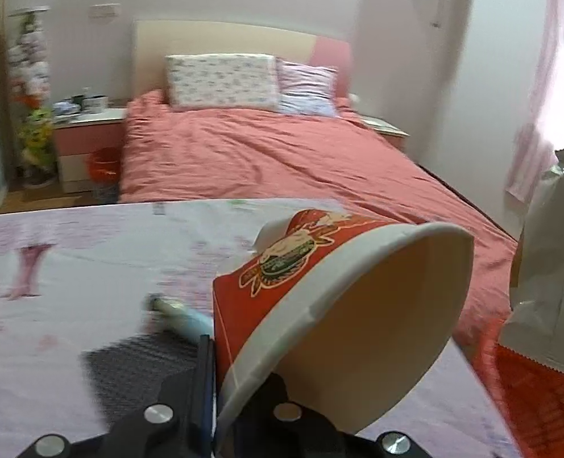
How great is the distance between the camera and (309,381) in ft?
0.439

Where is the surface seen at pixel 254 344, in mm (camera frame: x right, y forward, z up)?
(-6, 81, -28)

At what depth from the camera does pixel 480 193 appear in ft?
8.491

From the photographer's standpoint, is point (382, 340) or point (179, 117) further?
point (179, 117)

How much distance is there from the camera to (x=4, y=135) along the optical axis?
1647 mm

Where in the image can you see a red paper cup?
[332, 312]

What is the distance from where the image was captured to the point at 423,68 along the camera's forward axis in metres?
2.622

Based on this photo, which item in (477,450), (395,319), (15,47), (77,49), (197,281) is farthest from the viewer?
(77,49)

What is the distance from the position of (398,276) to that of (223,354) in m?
0.077

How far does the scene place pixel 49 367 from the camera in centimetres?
21.4

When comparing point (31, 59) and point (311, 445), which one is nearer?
point (311, 445)

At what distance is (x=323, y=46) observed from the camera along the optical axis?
2.182m

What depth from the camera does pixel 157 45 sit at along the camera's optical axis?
70.29 inches

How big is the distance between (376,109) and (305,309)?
2.893 meters

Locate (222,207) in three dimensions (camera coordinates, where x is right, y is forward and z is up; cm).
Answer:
(-8.1, 47.1, 3.0)

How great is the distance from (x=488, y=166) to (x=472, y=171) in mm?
175

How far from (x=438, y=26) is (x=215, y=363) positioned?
3290mm

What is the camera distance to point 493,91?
2.321 meters
